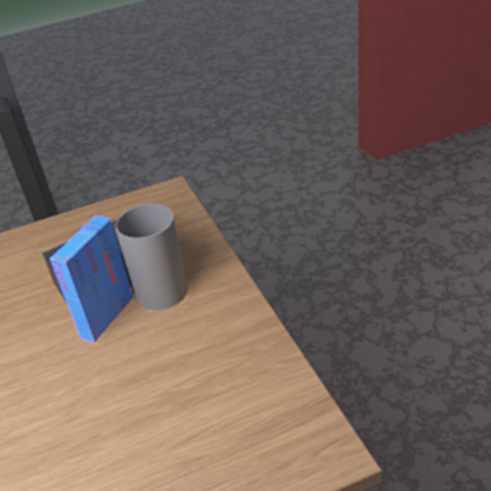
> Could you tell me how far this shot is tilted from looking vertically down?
Roughly 52 deg.
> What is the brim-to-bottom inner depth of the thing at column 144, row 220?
Roughly 15.3 cm.
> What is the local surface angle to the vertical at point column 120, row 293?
Roughly 0 deg.
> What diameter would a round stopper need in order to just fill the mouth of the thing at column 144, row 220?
Roughly 9.0 cm.
